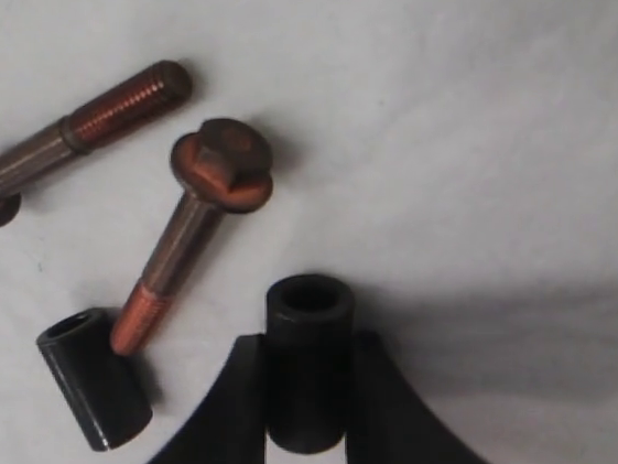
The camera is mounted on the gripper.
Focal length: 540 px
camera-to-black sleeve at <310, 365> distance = 10.2cm
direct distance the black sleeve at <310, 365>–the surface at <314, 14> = 6.2cm
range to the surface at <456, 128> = 9.1cm
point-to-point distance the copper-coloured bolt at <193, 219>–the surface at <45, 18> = 5.4cm
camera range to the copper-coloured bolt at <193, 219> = 10.0cm
